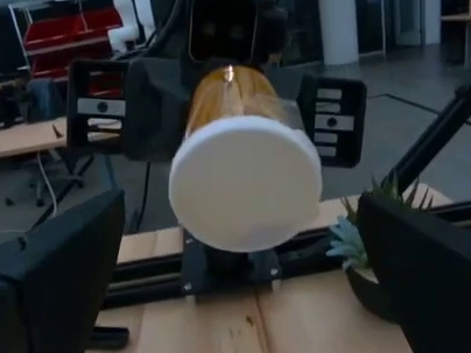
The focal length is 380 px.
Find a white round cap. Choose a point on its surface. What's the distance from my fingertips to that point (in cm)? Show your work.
Where the fingertips would meet: at (249, 212), depth ~ 11.0 cm
White round cap: at (244, 179), depth ~ 10.4 cm
Ahead = object depth - fingertip depth = 10.4 - 11.0 = -0.6 cm
Right of the fingertips ~ -0.2 cm
Down from the fingertips ~ -1.0 cm
Straight-line distance = sqrt(ahead**2 + right**2 + down**2) = sqrt((-0.6)**2 + (-0.2)**2 + (-1.0)**2) = 1.2 cm
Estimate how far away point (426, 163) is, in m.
0.43
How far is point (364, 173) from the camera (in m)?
2.61
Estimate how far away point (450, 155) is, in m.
2.67
